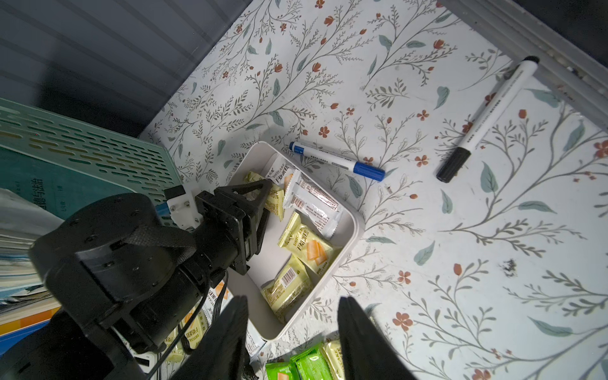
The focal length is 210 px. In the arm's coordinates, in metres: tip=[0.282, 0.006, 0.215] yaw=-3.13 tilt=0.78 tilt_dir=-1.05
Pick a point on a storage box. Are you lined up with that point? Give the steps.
Storage box: pixel (267, 263)
Going straight down, the gripper lands at: (365, 258)
Offset right in the image ~ -0.148 m
Offset up in the image ~ -0.014 m
Image right, in the arm's axes = (cos(yaw), sin(yaw)) = (cos(-3.13), sin(-3.13)) = (-1.000, -0.012)
Image up, in the arm's axes = (-sin(yaw), cos(yaw)) = (0.012, -1.000)
Move = offset right * image right + offset up * image up = -0.148 * (-1.000, -0.012) + (-0.014) * (0.012, -1.000) = (0.148, 0.016) m
Target = tip + move = (0.282, 0.006) + (0.148, 0.016) = (0.430, 0.022) m
Distance to move = sqrt(0.148**2 + 0.016**2) = 0.149 m
Lined up (within 0.02 m)? 0.149 >= 0.02, so no
